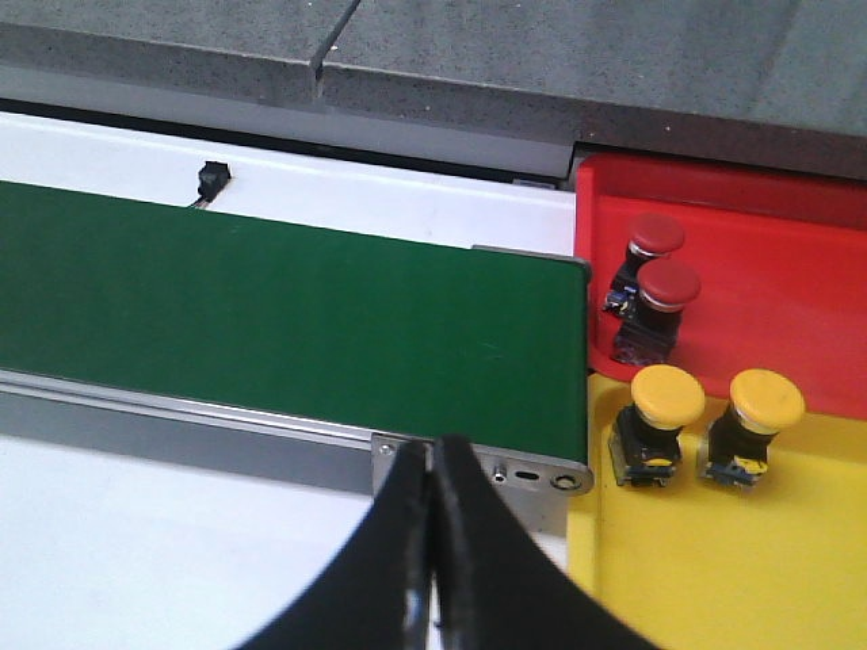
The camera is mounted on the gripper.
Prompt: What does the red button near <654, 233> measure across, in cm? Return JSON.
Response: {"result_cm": 3.4}

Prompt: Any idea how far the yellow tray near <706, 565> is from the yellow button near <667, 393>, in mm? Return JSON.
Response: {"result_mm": 100}

